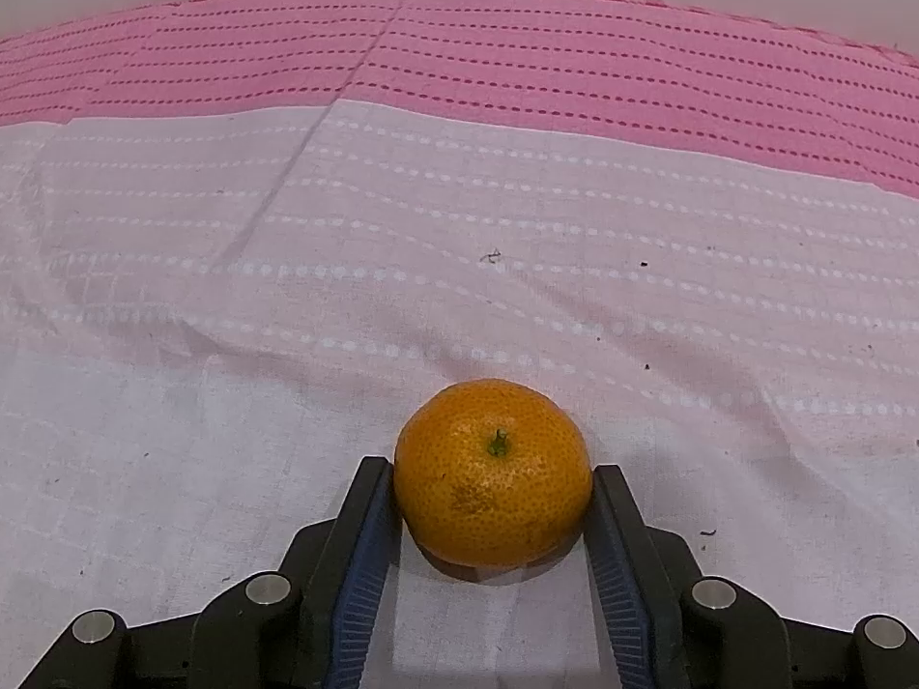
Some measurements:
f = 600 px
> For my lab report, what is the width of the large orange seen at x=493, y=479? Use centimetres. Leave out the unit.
3.6
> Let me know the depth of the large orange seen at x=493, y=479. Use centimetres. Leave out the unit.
10.0
